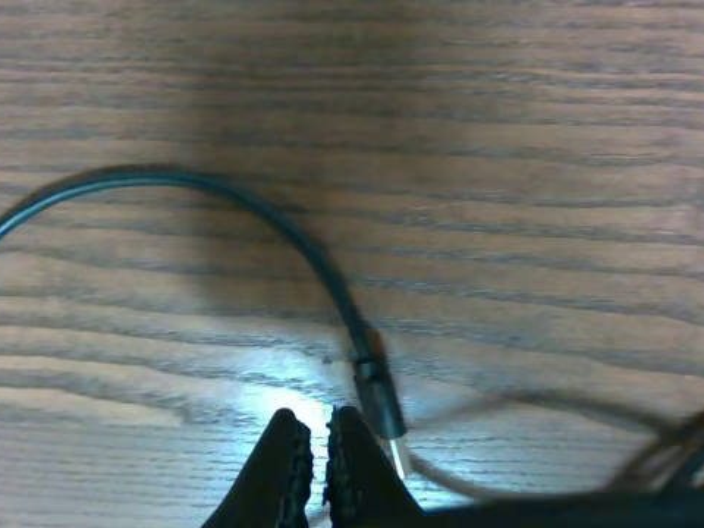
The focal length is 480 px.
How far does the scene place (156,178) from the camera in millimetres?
137

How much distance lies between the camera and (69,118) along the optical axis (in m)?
0.135

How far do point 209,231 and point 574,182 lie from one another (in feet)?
0.355

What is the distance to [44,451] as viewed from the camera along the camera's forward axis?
0.485ft

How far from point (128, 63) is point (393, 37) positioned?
0.077 metres

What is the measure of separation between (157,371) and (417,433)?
84 mm

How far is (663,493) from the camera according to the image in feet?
0.515

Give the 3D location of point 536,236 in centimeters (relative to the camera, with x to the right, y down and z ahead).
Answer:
(5.4, -0.8, 14.5)

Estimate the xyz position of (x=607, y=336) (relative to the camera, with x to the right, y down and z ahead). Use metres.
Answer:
(0.077, 0.022, 0.150)

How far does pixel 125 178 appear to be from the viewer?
136 millimetres

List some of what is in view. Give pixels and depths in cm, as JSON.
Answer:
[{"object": "black plug", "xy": [376, 396], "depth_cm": 14.4}]

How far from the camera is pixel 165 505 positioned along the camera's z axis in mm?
152

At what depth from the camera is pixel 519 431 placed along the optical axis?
0.153m

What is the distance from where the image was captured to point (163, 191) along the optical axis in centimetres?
13.9

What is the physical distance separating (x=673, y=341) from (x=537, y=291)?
0.044m
